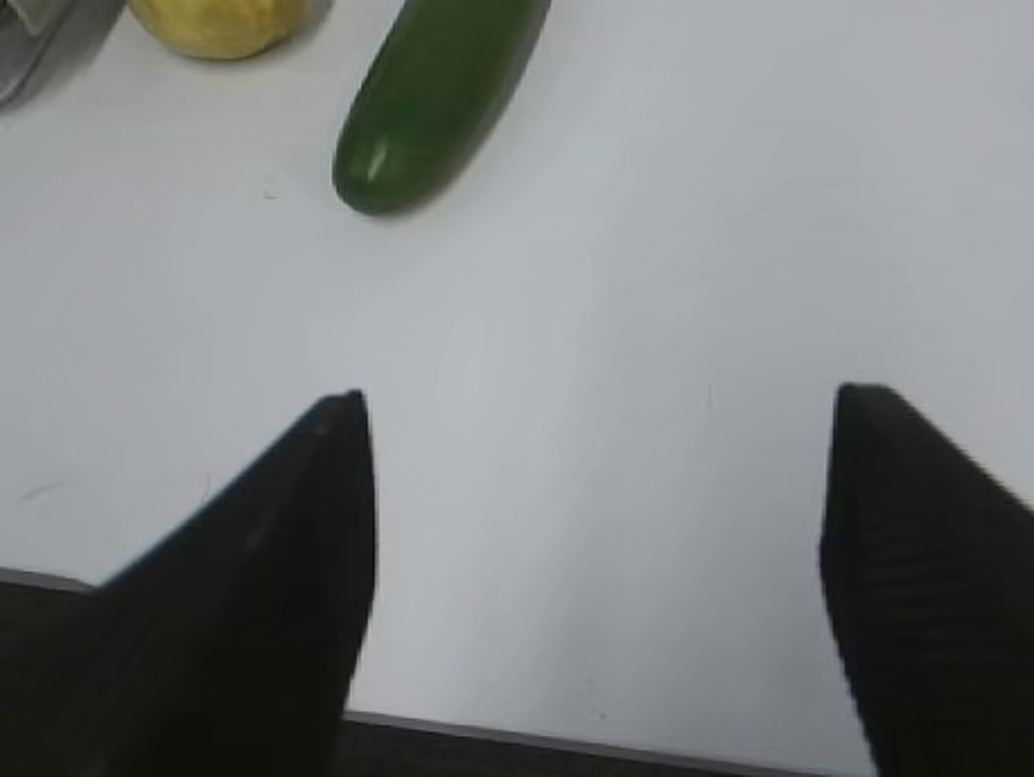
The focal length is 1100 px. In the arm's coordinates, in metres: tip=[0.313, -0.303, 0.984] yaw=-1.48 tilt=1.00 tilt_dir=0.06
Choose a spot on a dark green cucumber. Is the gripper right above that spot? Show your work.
Dark green cucumber: pixel (459, 44)
Where the gripper would land: (554, 756)
Error right in the image ~ -0.037 m
Error up in the image ~ 0.233 m
Image right, in the arm's axes = (cos(yaw), sin(yaw)) = (cos(-1.48), sin(-1.48)) = (0.091, -0.996)
Image up, in the arm's axes = (-sin(yaw), cos(yaw)) = (0.996, 0.091)
Move = error right * image right + error up * image up = -0.037 * (0.091, -0.996) + 0.233 * (0.996, 0.091) = (0.229, 0.058) m
Goal = tip + move = (0.313, -0.303) + (0.229, 0.058) = (0.542, -0.245) m
Distance to move = sqrt(0.229**2 + 0.058**2) = 0.236 m
Lined up (within 0.02 m)? 0.236 >= 0.02, so no
